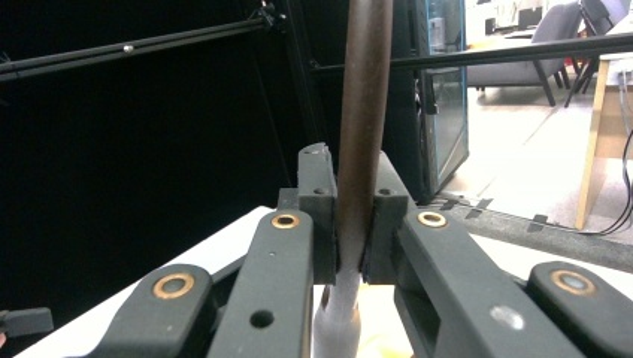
How far back from the lens is the black spatula at pixel (x=363, y=112)?

about 0.07 metres

How far back from the lens is pixel (x=559, y=114)?

about 2.55 metres

How far back from the lens is pixel (x=121, y=111)?

about 1.02 metres

